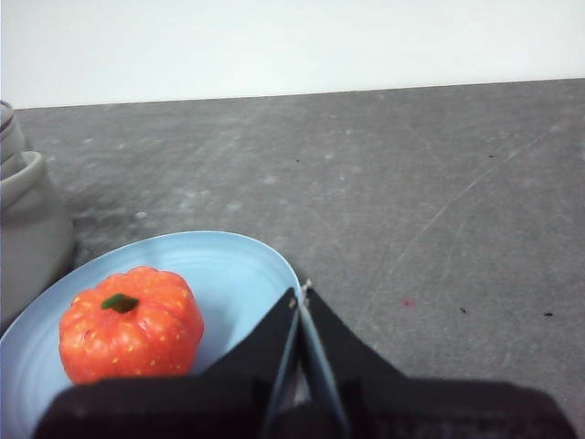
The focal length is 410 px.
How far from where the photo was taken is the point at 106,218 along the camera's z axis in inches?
17.60

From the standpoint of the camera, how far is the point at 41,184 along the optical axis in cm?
30.9

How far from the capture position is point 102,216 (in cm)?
45.0

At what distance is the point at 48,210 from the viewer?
1.040 ft

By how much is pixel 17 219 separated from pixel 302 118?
443mm

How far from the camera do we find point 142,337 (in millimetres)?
223

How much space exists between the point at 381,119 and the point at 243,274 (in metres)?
0.369

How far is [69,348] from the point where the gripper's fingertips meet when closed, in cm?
16.0

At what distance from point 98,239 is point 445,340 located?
1.097ft

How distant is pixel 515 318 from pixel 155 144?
1.746ft

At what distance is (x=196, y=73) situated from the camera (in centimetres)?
78.5

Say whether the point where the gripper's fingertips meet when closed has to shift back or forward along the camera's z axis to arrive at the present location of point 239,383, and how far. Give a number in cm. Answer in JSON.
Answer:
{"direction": "back", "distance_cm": 7.7}

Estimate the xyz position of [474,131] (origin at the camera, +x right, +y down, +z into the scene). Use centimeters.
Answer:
(22.2, -11.0, 52.5)

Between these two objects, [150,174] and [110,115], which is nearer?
[150,174]

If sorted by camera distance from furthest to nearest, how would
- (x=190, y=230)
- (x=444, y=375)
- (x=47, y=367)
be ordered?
(x=190, y=230)
(x=47, y=367)
(x=444, y=375)

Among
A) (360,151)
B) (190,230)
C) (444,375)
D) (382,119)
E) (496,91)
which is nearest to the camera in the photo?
(444,375)

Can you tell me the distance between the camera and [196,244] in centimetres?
35.4

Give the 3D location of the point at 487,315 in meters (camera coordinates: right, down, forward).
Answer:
(0.124, 0.065, 0.274)

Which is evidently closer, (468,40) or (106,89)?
(468,40)

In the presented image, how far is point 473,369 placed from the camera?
24.3cm

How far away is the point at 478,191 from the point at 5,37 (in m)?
0.932

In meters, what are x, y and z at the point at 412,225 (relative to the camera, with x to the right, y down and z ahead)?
(0.101, 0.007, 0.370)

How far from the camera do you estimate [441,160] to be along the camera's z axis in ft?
1.540

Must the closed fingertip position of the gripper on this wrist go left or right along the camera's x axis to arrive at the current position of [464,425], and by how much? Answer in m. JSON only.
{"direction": "right", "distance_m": 0.021}

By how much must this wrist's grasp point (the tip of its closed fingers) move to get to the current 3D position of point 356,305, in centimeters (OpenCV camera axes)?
(4.1, 3.7, 16.2)

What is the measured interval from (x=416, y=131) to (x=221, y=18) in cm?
41.0

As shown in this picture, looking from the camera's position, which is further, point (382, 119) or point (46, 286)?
point (382, 119)
